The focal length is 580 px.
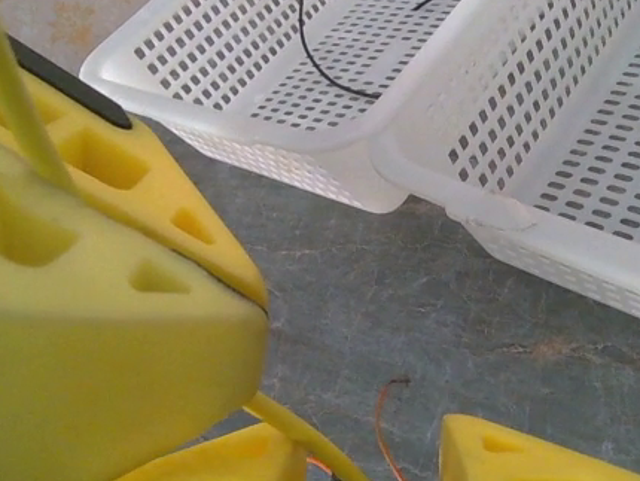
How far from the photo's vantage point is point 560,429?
0.259 metres

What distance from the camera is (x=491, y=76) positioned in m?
0.303

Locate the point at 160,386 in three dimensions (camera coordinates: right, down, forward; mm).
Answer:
(-17, 15, 64)

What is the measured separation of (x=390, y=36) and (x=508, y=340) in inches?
11.44

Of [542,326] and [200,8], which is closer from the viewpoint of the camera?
[542,326]

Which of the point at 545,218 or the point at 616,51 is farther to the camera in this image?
the point at 616,51

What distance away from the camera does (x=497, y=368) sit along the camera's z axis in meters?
0.287

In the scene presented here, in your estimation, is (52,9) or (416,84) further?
(52,9)

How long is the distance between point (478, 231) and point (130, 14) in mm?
581

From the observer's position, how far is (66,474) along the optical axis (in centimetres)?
6.2

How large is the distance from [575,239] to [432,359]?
12.9cm

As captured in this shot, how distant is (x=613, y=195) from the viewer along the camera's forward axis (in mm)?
311

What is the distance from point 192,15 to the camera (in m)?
0.450

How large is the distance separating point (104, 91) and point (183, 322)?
35.8 cm

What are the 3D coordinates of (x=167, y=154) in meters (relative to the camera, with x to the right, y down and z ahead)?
(-0.022, -0.013, 0.088)

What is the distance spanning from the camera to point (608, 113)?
1.140 ft

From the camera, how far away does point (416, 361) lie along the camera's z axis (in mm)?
306
